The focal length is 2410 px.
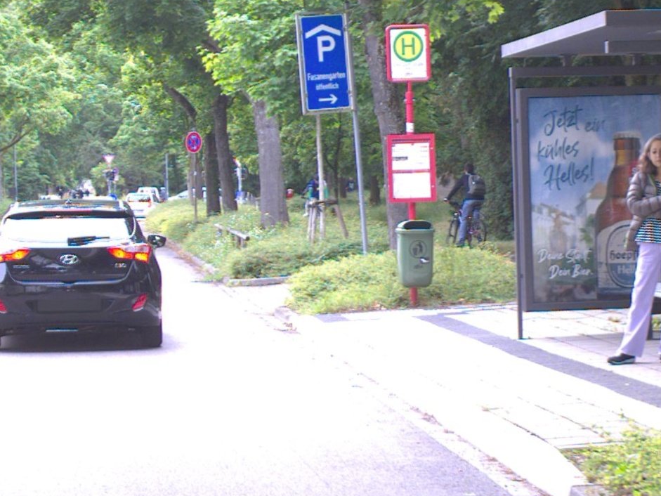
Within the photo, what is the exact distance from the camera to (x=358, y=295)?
26612mm

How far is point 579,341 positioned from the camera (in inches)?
780

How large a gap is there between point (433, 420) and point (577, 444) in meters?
3.24

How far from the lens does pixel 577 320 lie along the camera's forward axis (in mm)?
22357

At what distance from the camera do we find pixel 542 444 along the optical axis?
1273cm

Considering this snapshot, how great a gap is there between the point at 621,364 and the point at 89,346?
7453 millimetres

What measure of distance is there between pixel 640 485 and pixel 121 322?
12539mm

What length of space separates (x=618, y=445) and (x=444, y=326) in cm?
1035

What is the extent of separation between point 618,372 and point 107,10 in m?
37.4

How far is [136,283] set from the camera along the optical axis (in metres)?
22.4

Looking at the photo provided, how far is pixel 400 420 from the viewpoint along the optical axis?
50.9ft

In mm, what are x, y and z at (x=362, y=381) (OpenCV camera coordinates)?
(249, 1036, 18774)

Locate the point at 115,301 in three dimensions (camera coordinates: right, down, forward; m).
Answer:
(-2.00, 0.49, 22.47)

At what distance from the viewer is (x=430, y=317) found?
78.9 feet

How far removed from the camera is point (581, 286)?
66.5 ft

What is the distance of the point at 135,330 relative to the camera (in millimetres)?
23018

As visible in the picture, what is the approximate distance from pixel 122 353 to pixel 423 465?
9.58 m

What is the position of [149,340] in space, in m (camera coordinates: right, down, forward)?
(-1.82, 0.93, 24.27)
